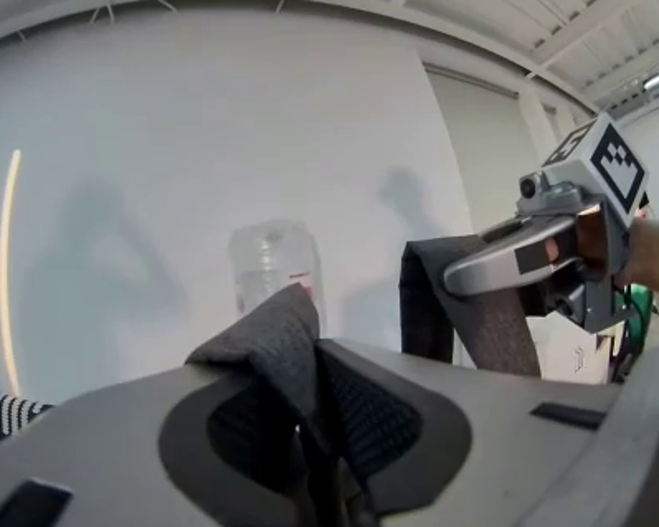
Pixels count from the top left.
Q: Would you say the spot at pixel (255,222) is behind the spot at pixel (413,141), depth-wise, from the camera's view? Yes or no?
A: no
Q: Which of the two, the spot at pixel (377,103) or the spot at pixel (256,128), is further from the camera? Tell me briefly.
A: I'd go with the spot at pixel (377,103).
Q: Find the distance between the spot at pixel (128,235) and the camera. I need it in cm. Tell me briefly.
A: Approximately 77.8cm.
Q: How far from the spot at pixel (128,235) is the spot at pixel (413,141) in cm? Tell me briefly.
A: My estimate is 145.8cm.
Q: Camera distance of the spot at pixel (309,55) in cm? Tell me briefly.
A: It's 106.8cm away.
